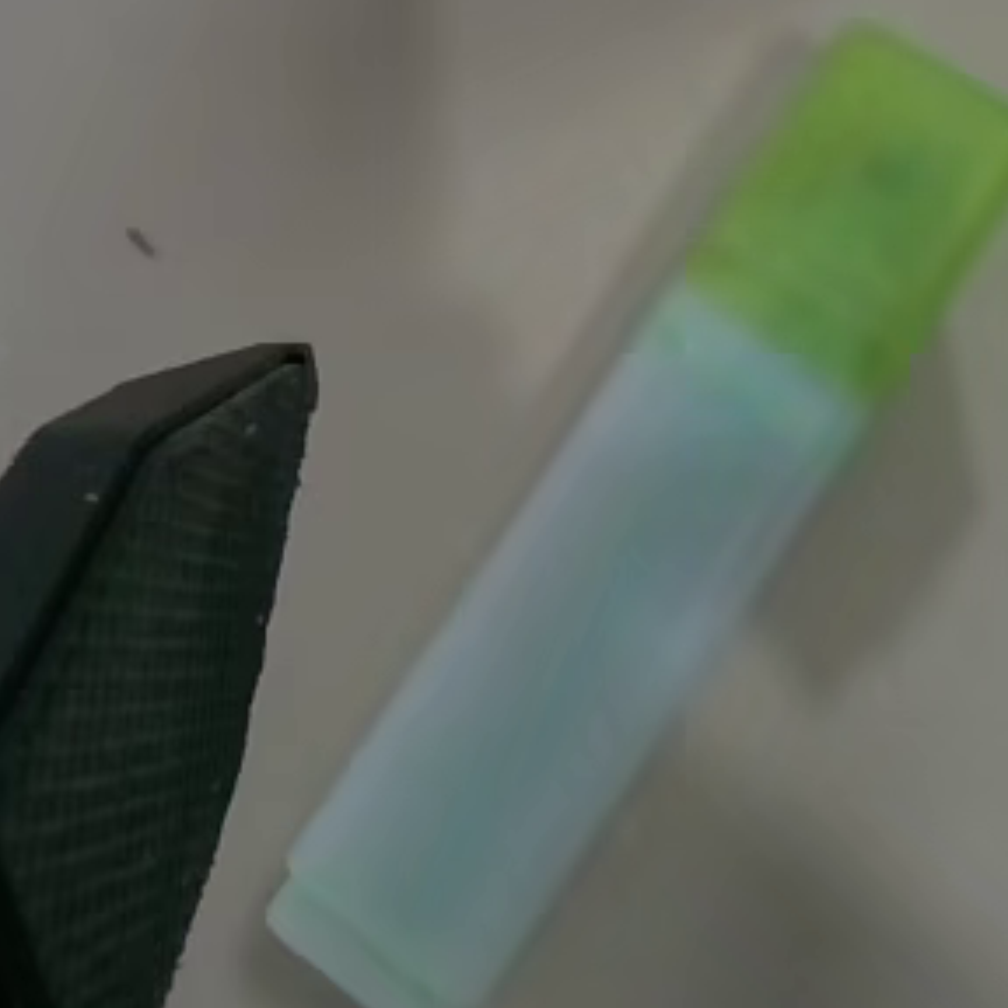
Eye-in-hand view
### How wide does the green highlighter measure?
approx. 0.024 m

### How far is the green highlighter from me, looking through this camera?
approx. 0.140 m

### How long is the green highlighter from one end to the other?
approx. 0.111 m

